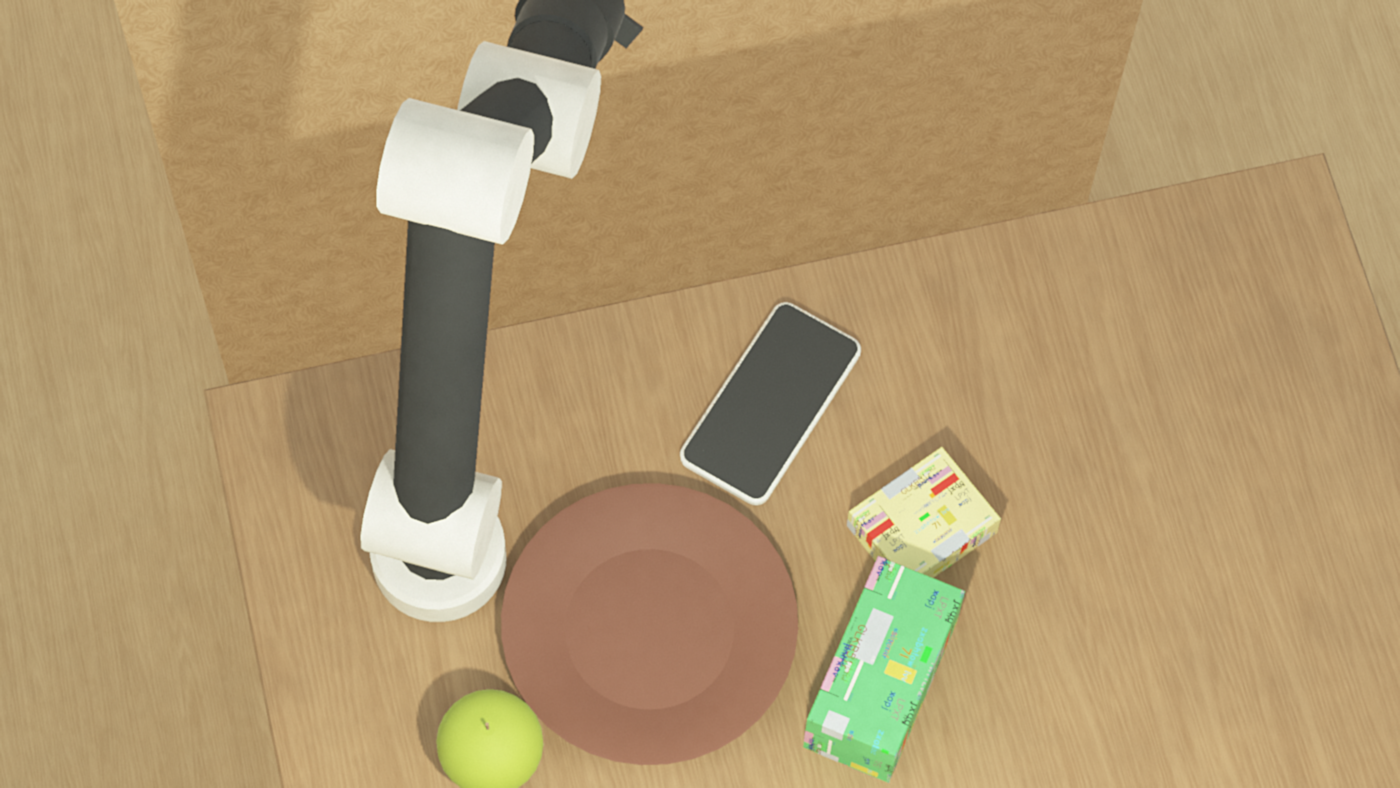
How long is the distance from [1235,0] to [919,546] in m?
1.313

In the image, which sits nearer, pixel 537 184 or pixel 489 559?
pixel 489 559

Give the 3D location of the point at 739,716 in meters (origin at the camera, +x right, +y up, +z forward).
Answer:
(0.028, -0.225, 2.329)

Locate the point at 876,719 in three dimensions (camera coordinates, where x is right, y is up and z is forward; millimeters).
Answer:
(120, -222, 2274)

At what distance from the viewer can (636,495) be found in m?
2.390

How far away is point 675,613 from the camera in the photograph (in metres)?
2.370

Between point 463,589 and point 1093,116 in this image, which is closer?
point 463,589

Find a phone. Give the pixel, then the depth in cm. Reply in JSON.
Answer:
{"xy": [770, 403], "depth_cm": 242.9}

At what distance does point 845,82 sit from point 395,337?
0.558 metres

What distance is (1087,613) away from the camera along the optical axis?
2.378 meters

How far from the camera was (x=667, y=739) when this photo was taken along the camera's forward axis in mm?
2324

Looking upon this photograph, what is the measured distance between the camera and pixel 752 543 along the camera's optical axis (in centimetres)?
237.8

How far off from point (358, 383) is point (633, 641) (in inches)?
11.19

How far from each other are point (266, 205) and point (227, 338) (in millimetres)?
268

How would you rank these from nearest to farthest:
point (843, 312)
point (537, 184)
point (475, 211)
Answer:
point (475, 211), point (843, 312), point (537, 184)

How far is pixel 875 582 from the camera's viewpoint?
231.3cm

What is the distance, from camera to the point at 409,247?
2.093m

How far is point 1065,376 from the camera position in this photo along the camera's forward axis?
96.42 inches
